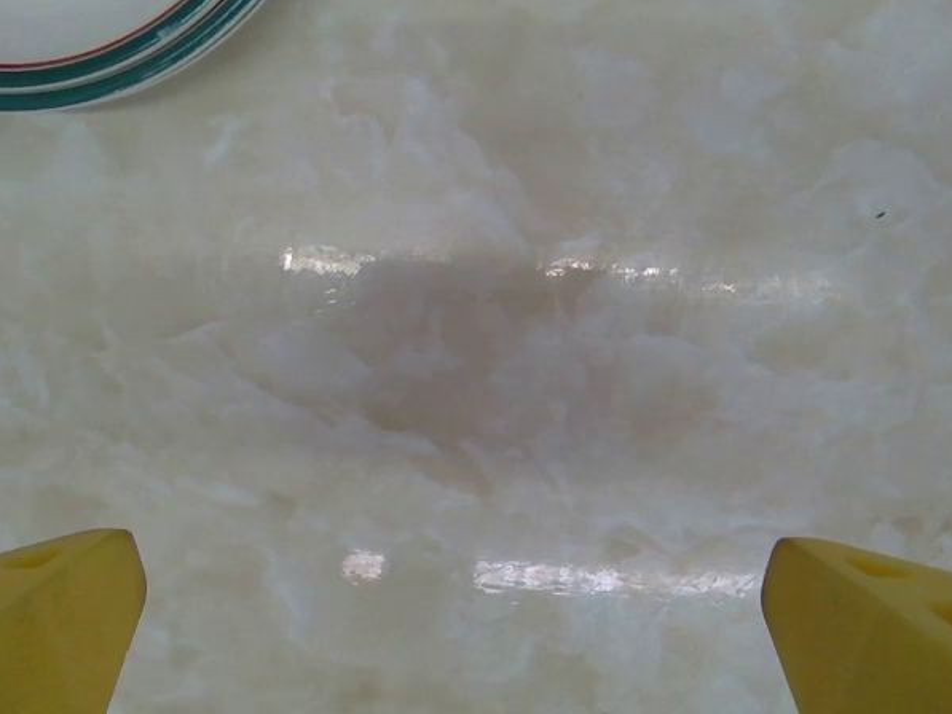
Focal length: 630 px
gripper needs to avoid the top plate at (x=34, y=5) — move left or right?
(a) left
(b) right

(b) right

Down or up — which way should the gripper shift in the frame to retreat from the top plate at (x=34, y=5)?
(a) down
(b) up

(a) down

